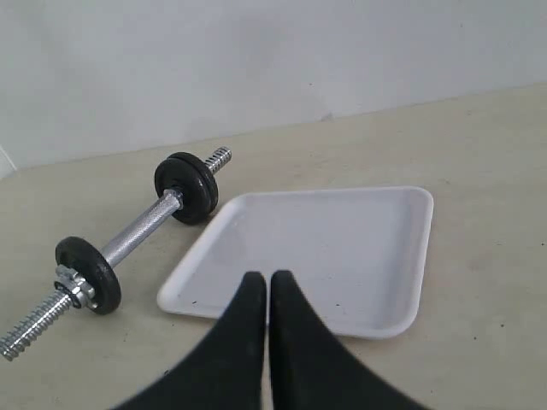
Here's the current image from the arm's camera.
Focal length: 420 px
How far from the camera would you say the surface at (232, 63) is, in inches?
27.2 inches
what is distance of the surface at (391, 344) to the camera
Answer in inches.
12.3 inches
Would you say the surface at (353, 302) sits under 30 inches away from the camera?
yes
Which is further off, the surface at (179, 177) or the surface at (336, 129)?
the surface at (336, 129)
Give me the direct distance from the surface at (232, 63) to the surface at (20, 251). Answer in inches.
17.6 inches
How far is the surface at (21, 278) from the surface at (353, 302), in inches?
18.9 inches
